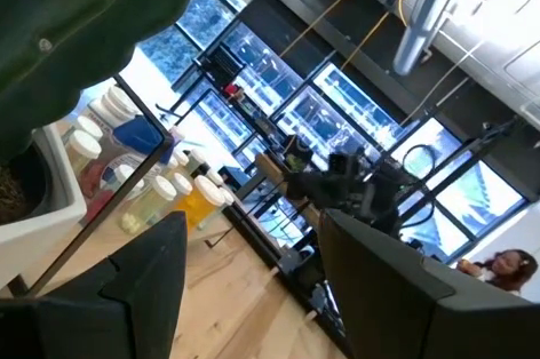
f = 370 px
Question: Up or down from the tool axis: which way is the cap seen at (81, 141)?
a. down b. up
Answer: a

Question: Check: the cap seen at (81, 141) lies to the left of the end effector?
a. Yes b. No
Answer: a

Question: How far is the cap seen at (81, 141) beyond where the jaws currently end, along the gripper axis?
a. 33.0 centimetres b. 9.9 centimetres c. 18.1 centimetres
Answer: c

